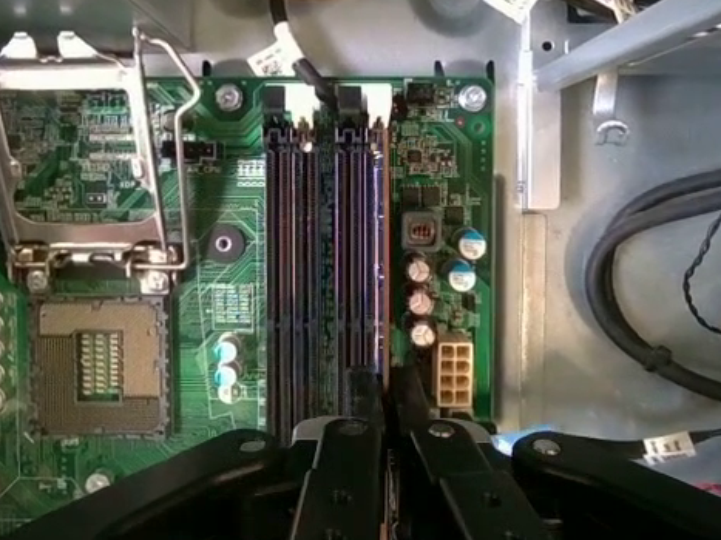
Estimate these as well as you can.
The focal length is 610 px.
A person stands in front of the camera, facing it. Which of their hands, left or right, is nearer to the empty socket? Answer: Right
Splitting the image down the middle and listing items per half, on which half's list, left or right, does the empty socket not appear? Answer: Right
